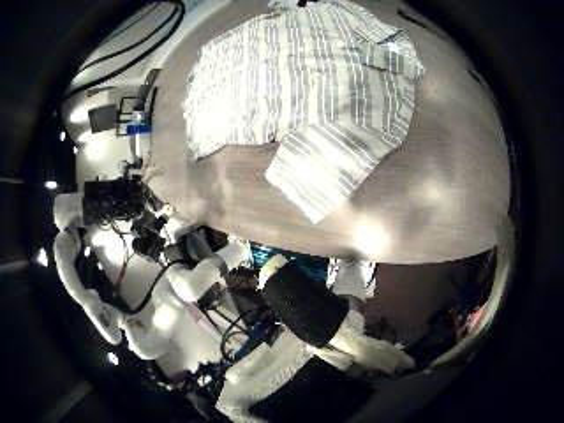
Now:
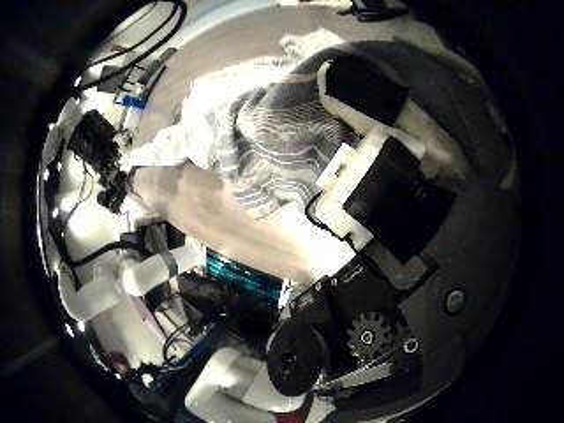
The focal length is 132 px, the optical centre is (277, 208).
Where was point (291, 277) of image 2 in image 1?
[336, 255]
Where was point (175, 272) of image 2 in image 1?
[225, 270]
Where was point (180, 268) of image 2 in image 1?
[229, 266]
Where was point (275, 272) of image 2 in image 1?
[320, 253]
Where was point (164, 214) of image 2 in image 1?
[201, 219]
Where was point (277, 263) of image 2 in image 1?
[320, 245]
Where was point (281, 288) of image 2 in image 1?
[326, 268]
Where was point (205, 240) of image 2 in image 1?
[248, 235]
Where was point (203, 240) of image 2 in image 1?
[246, 236]
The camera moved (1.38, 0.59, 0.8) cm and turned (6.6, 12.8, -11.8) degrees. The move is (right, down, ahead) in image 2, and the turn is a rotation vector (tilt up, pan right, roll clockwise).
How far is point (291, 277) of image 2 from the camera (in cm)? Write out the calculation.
Match in image 1: (336, 255)
Lens distortion: small
With the camera's turn undone = (336, 255) rotated by (-6.6, -12.8, 11.8) degrees = (294, 277)
Disparity in x = 294 − 291 = 3 px, too small to triangulate
Depth by eye ≈ 27.4 cm
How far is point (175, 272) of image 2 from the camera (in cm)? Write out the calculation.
Match in image 1: (225, 270)
Lens distortion: too large to triangulate
Depth by eye ≈ 36.2 cm
